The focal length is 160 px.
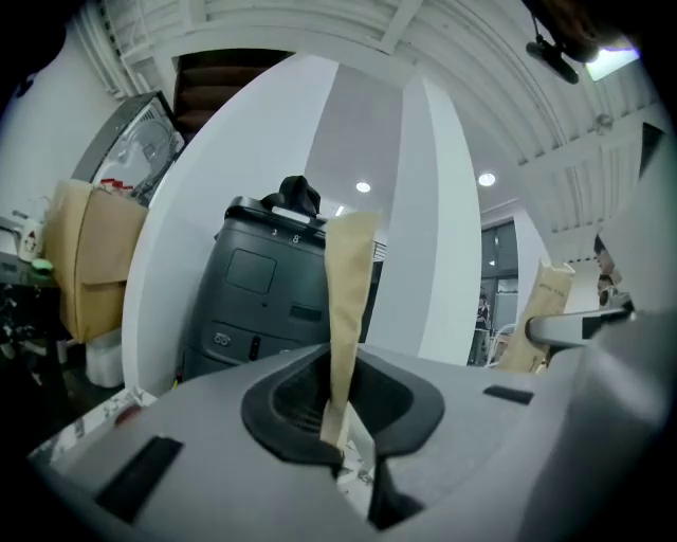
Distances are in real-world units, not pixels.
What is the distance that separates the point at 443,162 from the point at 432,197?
5.72 inches

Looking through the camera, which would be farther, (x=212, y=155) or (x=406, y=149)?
(x=406, y=149)

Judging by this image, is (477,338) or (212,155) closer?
(212,155)

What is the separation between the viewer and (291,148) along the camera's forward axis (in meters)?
1.406

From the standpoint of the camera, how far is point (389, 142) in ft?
10.750

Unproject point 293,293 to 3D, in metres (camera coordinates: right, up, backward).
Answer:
(-0.150, -0.087, -0.534)

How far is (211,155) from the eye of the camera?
0.440 m

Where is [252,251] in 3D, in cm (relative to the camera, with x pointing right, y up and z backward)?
(-28.9, 5.8, -50.4)

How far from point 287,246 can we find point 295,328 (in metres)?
0.291

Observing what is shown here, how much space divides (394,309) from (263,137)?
3.781ft

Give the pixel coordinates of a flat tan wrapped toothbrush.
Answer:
(347, 296)

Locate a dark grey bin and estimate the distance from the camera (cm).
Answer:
(263,292), 50.0 cm

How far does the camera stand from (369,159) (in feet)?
12.796

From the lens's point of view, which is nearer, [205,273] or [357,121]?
[205,273]

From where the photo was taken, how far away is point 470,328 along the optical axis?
0.332m

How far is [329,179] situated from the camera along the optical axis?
15.977ft

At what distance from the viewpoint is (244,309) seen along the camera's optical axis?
47.6 centimetres

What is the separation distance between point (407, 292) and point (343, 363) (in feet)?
1.108

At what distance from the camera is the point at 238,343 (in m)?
0.456
